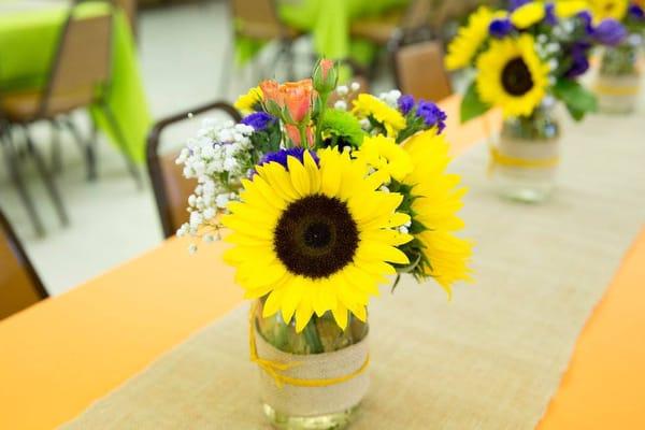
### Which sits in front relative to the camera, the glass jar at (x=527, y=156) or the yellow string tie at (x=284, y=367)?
the yellow string tie

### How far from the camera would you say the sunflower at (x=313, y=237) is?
31.6 in

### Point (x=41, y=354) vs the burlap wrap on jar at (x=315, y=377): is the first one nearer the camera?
no

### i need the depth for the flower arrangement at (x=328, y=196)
31.2 in

